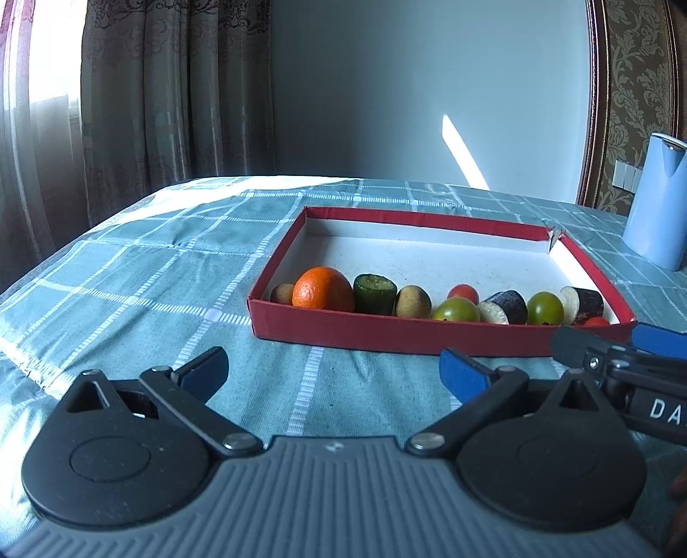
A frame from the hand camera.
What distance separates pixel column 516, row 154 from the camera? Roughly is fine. About 909 millimetres.
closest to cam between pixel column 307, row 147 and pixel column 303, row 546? Pixel column 303, row 546.
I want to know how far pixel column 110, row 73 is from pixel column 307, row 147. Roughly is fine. About 807 millimetres.
